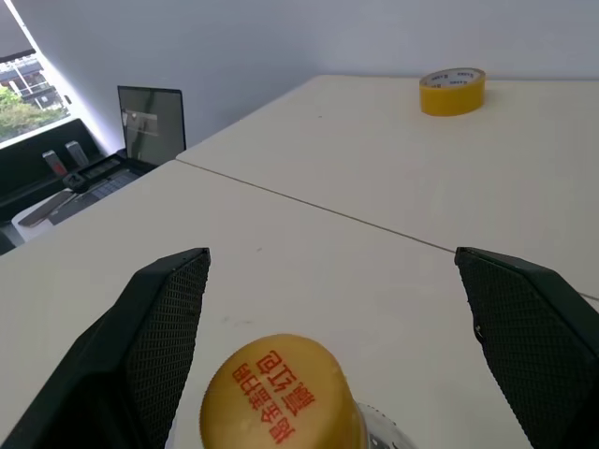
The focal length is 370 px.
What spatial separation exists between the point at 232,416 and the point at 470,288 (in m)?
0.07

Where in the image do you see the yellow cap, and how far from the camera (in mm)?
(281, 392), 75 mm

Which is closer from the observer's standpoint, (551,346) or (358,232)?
(551,346)

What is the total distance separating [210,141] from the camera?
64.1 cm

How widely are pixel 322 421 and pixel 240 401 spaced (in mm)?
17

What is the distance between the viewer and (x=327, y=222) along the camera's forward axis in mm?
371

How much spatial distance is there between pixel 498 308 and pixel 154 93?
2.928 ft

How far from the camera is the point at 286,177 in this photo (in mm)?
466

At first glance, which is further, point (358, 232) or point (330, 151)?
point (330, 151)

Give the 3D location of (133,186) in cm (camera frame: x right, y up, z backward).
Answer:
(-24.8, 5.9, -56.1)

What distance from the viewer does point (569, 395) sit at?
6.1cm

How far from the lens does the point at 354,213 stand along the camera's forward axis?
37.0cm

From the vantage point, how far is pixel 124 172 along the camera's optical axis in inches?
38.76

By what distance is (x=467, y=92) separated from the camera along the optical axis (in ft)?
1.54

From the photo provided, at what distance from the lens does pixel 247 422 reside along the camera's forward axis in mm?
71

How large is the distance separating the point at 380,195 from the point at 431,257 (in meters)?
0.10

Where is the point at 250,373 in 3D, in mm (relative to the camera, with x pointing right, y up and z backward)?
(-10, -31, -77)

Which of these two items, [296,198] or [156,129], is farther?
[156,129]
